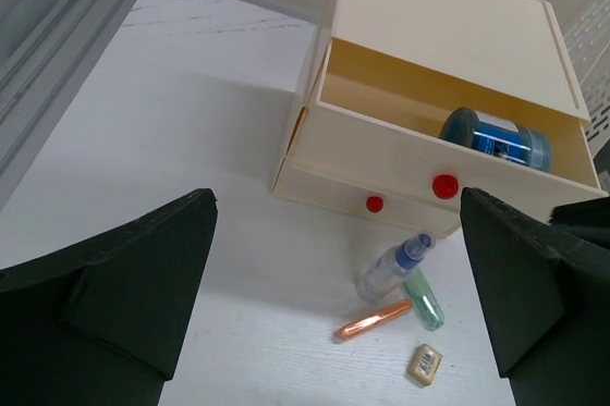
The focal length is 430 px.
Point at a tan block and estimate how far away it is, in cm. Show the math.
Location: (424, 363)
Endpoints: (416, 382), (431, 347)
Span in pixels = √((431 - 416)² + (382 - 347)²) = 38 px
Physical span ≈ 3.6 cm
Distance from the camera = focal length · physical span / span in pixels = 430 · 3.6 / 38 = 40.7 cm
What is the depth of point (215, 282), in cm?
41.3
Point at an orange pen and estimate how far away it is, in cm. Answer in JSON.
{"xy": [373, 322], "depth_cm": 42.7}
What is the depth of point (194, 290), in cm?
13.0
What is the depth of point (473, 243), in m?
0.13
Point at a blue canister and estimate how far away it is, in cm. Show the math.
Location: (496, 139)
Endpoints: (445, 121), (551, 154)
Span in pixels = √((551 - 445)² + (154 - 121)²) = 111 px
Physical span ≈ 8.6 cm
Distance from the camera = focal length · physical span / span in pixels = 430 · 8.6 / 111 = 33.3 cm
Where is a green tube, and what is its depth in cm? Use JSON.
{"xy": [424, 302], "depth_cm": 46.4}
